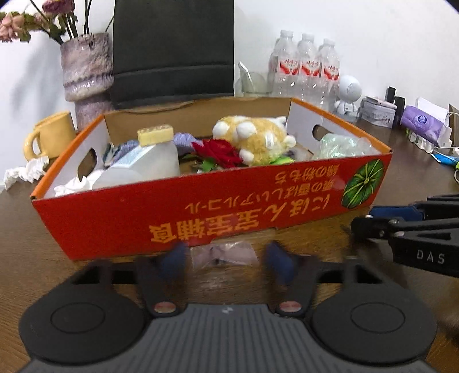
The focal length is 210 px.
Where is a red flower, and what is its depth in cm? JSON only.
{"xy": [220, 150], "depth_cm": 21.4}
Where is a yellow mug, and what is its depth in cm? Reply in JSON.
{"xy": [53, 132], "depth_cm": 30.5}
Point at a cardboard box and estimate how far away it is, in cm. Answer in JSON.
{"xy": [140, 218], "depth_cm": 13.3}
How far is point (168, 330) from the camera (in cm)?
4.8
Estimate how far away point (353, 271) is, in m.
0.076
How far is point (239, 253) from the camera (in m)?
0.162
